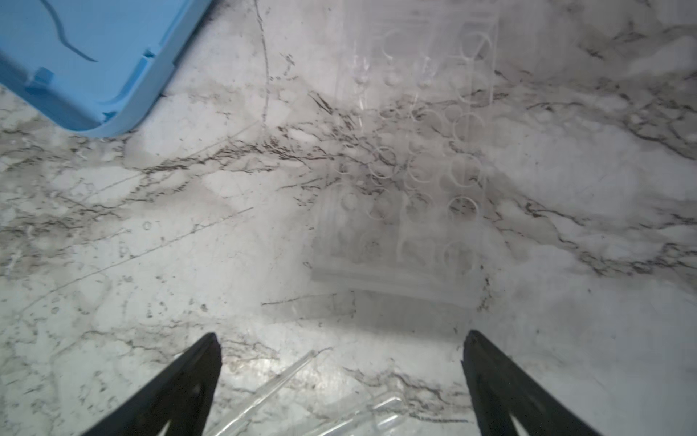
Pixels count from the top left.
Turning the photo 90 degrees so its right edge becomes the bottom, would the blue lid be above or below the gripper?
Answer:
above
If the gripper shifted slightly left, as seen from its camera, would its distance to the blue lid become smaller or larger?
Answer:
smaller
